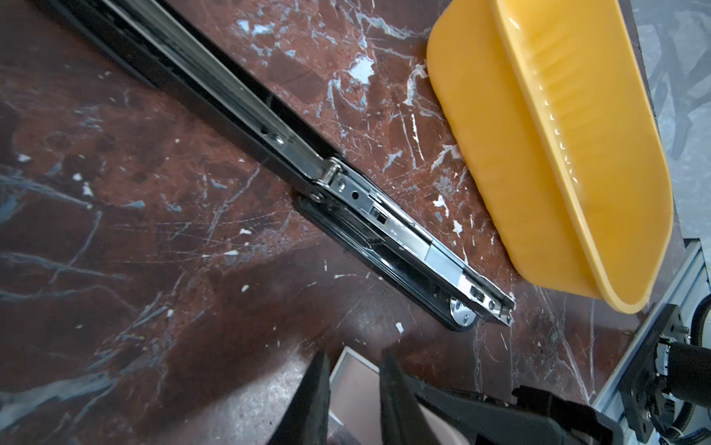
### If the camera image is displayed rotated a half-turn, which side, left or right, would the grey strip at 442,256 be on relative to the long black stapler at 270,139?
left

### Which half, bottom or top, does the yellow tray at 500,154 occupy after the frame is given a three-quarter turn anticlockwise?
bottom

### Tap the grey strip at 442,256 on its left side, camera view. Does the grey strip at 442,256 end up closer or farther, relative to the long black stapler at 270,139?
farther

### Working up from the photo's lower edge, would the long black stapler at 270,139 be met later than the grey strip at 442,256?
yes

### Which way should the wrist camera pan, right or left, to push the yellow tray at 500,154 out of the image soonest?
left

